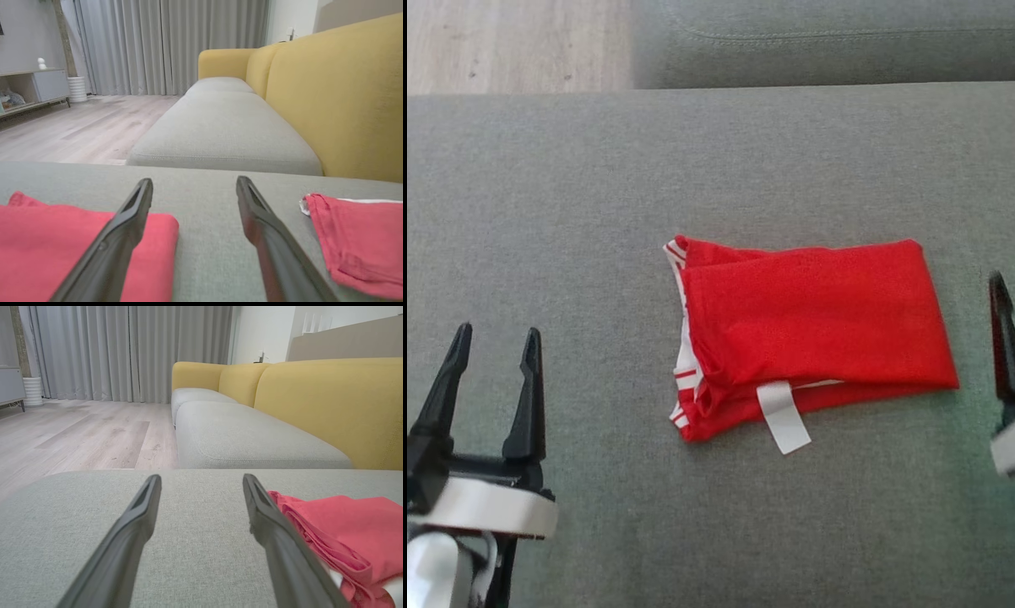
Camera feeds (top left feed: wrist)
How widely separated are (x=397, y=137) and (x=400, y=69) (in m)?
0.136

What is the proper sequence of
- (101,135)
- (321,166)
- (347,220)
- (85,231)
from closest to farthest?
(85,231), (347,220), (321,166), (101,135)

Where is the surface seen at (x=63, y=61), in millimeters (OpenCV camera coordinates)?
(-2043, -1335, 3046)

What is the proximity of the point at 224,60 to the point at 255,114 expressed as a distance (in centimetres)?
201.2

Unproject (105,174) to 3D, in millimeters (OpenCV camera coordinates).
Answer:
(-184, 44, 385)

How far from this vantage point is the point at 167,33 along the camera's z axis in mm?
3344

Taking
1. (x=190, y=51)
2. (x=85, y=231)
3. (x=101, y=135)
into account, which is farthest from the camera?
(x=190, y=51)

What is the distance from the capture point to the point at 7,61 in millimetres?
2187

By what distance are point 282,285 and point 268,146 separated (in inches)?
21.48

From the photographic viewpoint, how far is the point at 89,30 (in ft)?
11.108

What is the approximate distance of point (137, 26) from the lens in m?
3.326

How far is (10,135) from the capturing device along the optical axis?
173.1 cm

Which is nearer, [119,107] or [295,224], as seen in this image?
[295,224]

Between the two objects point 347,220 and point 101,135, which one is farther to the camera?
point 101,135

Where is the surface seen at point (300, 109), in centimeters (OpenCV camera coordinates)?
(37.7, -15.8, 82.5)

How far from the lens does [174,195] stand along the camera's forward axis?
30.8 cm

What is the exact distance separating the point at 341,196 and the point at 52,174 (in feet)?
1.677

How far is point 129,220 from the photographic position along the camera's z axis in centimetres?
7.7

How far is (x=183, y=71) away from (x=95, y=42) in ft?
4.999

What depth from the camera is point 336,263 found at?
188 millimetres

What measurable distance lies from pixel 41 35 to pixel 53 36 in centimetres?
21.1

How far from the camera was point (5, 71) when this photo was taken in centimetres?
216.5

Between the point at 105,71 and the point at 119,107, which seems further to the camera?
the point at 105,71
